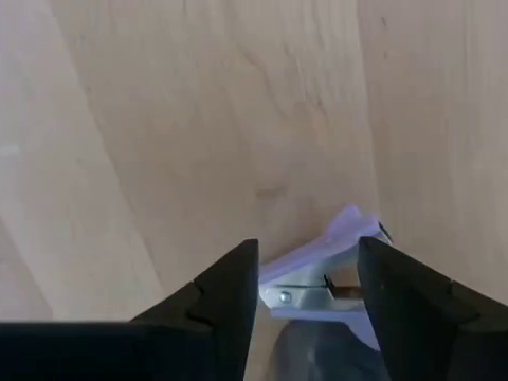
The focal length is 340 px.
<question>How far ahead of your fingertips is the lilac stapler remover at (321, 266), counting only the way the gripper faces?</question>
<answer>That'd be 0.8 cm.</answer>
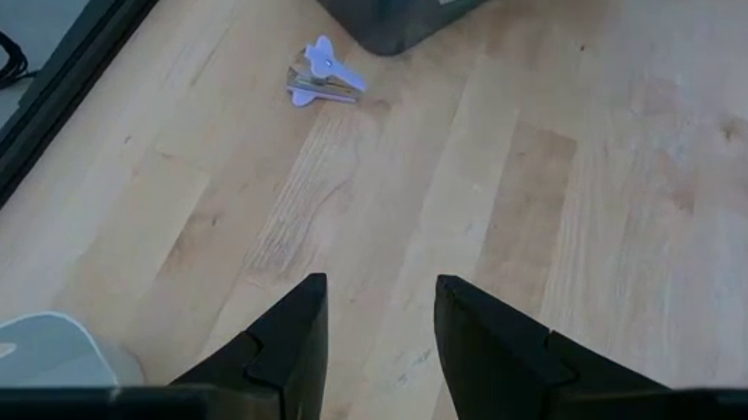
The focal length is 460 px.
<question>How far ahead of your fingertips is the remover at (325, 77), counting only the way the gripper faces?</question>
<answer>That'd be 22.9 cm.</answer>
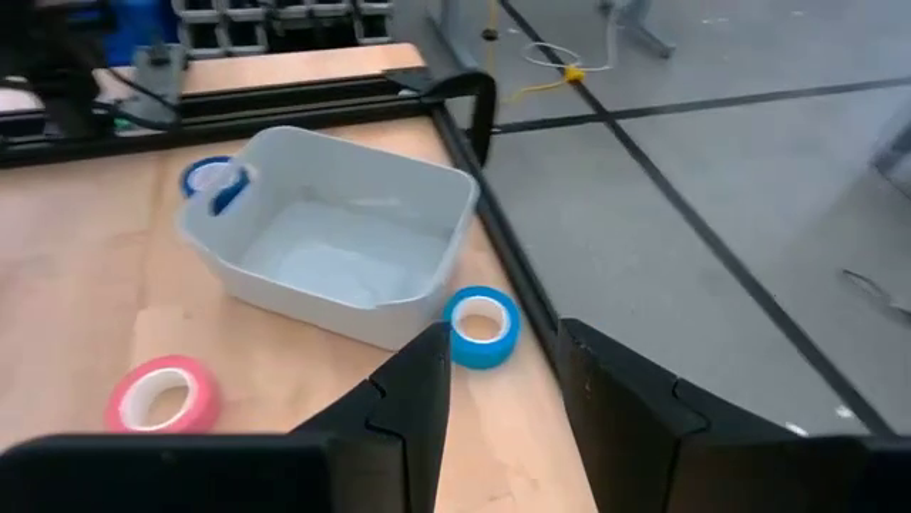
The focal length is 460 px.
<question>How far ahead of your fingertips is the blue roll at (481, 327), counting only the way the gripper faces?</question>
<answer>That'd be 22.4 cm.</answer>
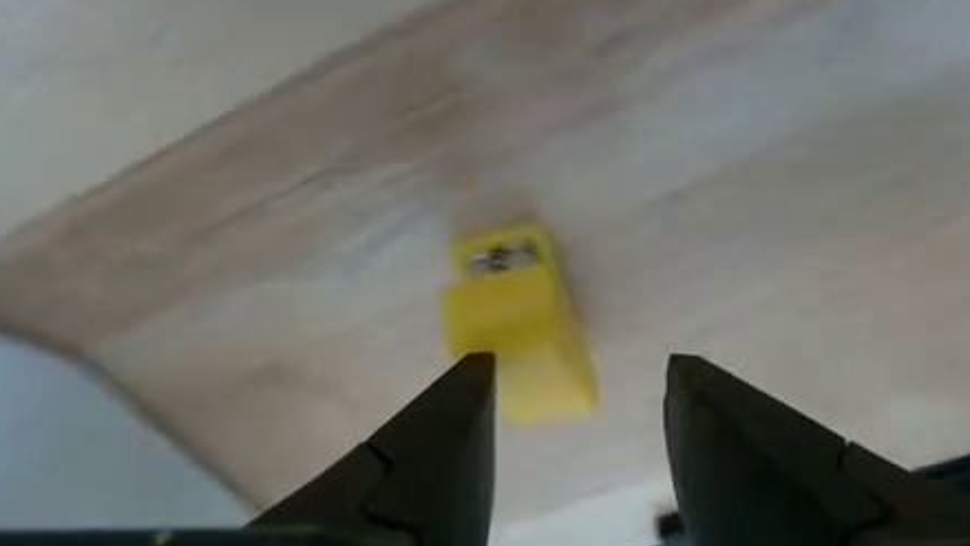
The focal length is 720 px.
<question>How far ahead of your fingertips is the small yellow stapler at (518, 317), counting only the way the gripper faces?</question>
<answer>That'd be 0.6 cm.</answer>
